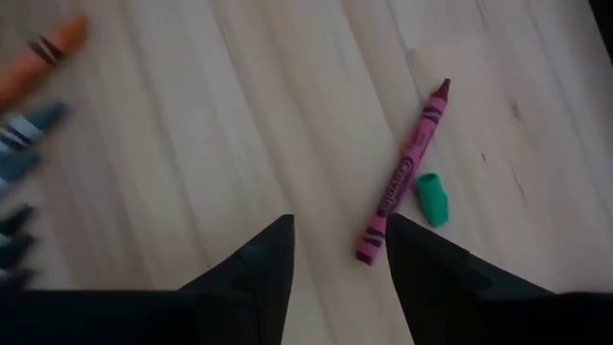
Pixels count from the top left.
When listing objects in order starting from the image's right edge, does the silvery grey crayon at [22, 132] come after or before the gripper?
after
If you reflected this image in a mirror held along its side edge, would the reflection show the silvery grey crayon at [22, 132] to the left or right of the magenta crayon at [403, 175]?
right
